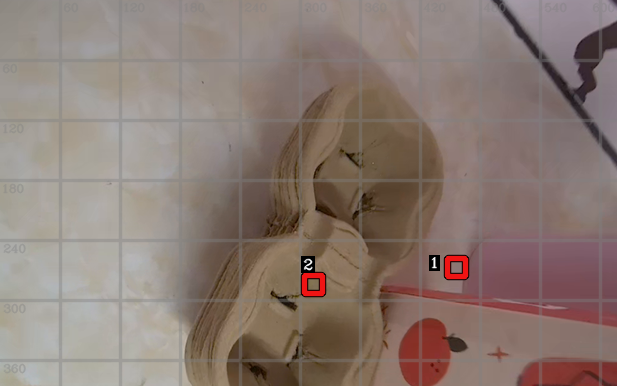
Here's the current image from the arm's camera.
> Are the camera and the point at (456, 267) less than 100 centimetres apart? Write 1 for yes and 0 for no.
1
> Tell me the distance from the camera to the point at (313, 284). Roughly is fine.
roughly 26 centimetres
